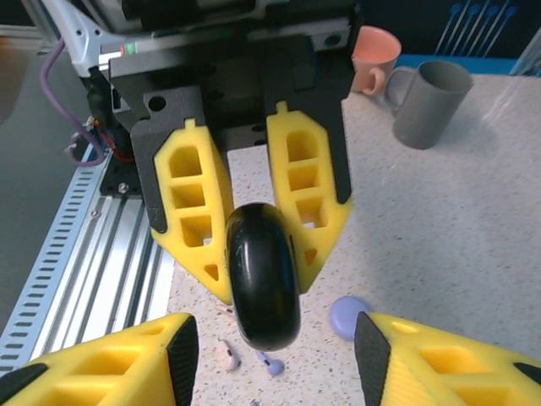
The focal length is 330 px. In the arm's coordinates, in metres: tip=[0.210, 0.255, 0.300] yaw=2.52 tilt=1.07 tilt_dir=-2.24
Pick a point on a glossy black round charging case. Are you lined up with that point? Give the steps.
Glossy black round charging case: at (264, 288)
Where the gripper would land if lowered straight down: (276, 329)
Gap right in the picture ≈ -0.004 m
Gap up in the picture ≈ 0.008 m
Picture right, in the arm's axes = (cos(yaw), sin(yaw)) = (cos(2.52), sin(2.52)) = (-0.813, 0.582)
Picture up, in the arm's axes = (-sin(yaw), cos(yaw)) = (-0.582, -0.813)
Move = gap right × picture right + gap up × picture up = -0.004 × (-0.813, 0.582) + 0.008 × (-0.582, -0.813) = (-0.001, -0.009) m
New position = tip + move = (0.210, 0.255) + (-0.001, -0.009) = (0.209, 0.246) m
Distance to move = √((-0.001)² + (-0.009)²) = 0.009 m
Lined up (within 0.02 m)? 0.009 < 0.02, so yes
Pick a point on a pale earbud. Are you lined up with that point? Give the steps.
Pale earbud: at (226, 356)
Where the gripper would land if lowered straight down: (276, 329)
Gap right in the picture ≈ -0.033 m
Gap up in the picture ≈ 0.046 m, ignoring height (the point only appears below the landing spot because of the viewpoint)
Picture right, in the arm's axes = (cos(yaw), sin(yaw)) = (cos(2.52), sin(2.52)) = (-0.813, 0.582)
Picture up, in the arm's axes = (-sin(yaw), cos(yaw)) = (-0.582, -0.813)
Move = gap right × picture right + gap up × picture up = -0.033 × (-0.813, 0.582) + 0.046 × (-0.582, -0.813) = (0.000, -0.057) m
New position = tip + move = (0.210, 0.255) + (0.000, -0.057) = (0.210, 0.198) m
Distance to move = √(0.000² + (-0.057)²) = 0.057 m
Lined up (within 0.02 m)? 0.057 ≥ 0.02, so no
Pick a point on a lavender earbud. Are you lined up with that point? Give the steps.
Lavender earbud: at (271, 365)
Where the gripper would land if lowered straight down: (276, 329)
Gap right in the picture ≈ 0.015 m
Gap up in the picture ≈ 0.037 m, ignoring height (the point only appears below the landing spot because of the viewpoint)
Picture right, in the arm's axes = (cos(yaw), sin(yaw)) = (cos(2.52), sin(2.52)) = (-0.813, 0.582)
Picture up, in the arm's axes = (-sin(yaw), cos(yaw)) = (-0.582, -0.813)
Move = gap right × picture right + gap up × picture up = 0.015 × (-0.813, 0.582) + 0.037 × (-0.582, -0.813) = (-0.034, -0.021) m
New position = tip + move = (0.210, 0.255) + (-0.034, -0.021) = (0.176, 0.234) m
Distance to move = √((-0.034)² + (-0.021)²) = 0.040 m
Lined up (within 0.02 m)? 0.040 ≥ 0.02, so no
